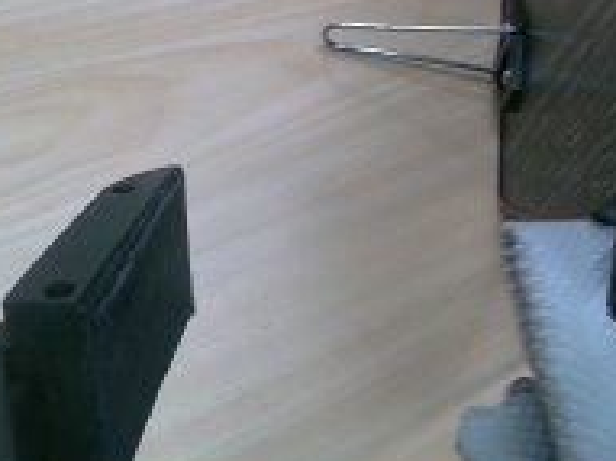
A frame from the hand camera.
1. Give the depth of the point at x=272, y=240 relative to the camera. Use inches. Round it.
Approx. 9 inches.
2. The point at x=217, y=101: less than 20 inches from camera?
Yep.
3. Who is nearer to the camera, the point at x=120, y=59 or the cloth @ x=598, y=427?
The cloth @ x=598, y=427.
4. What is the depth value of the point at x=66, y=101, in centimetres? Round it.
Approx. 23 centimetres.
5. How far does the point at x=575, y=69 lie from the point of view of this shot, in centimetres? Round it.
Approx. 19 centimetres.
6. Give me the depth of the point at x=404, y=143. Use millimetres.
Approx. 257 millimetres.
